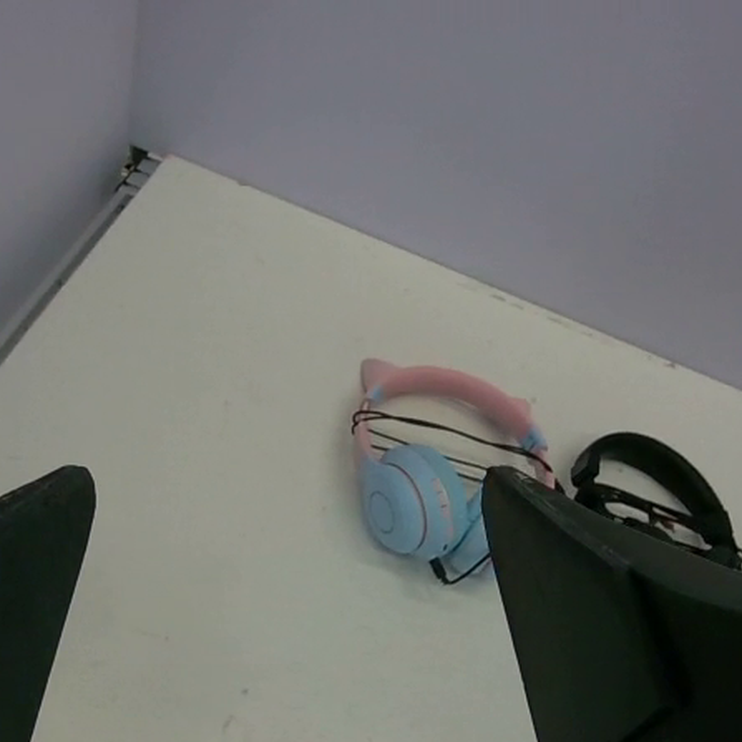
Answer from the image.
What's the remaining forward stroke to the pink headband?

31.0 cm

Is the pink headband located on the left relative to the gripper in this image?

No

